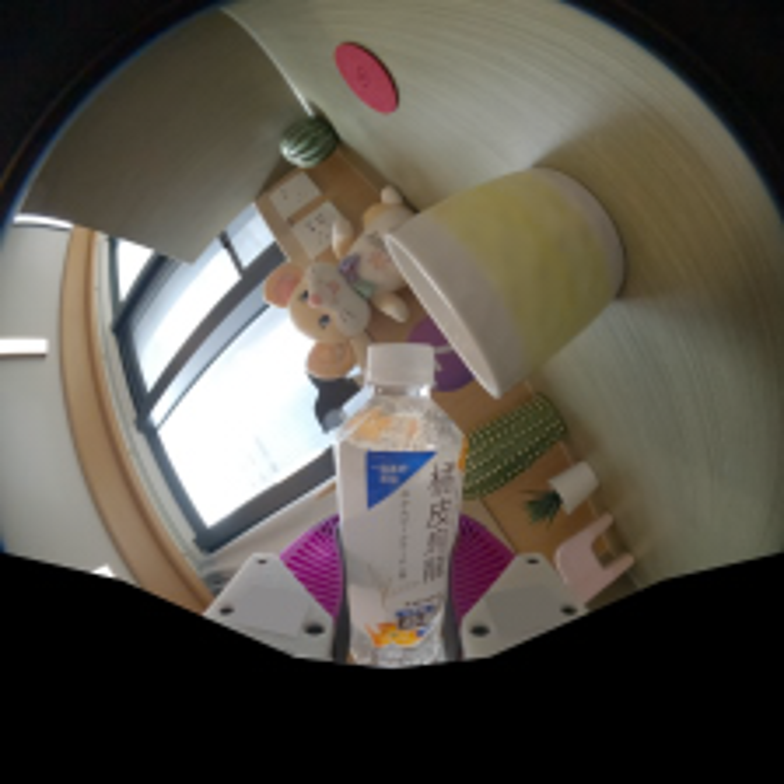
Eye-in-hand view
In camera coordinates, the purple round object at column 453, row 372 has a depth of 45 centimeters.
